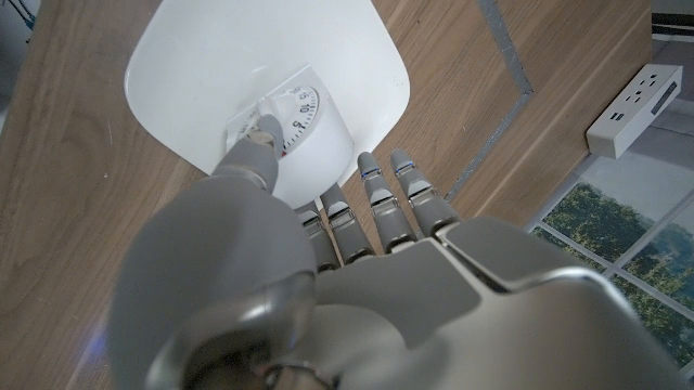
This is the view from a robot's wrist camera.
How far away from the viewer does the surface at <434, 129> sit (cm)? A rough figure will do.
I'd say 33 cm.
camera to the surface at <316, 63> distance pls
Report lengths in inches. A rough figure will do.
That's 9 in.
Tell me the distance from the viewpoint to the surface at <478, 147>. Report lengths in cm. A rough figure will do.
It's roughly 38 cm from the lens.
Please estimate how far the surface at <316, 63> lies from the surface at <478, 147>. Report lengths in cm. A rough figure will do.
Roughly 29 cm.
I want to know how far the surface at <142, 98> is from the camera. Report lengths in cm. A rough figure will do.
It's roughly 19 cm from the lens.
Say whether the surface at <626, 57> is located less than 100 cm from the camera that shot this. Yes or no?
Yes
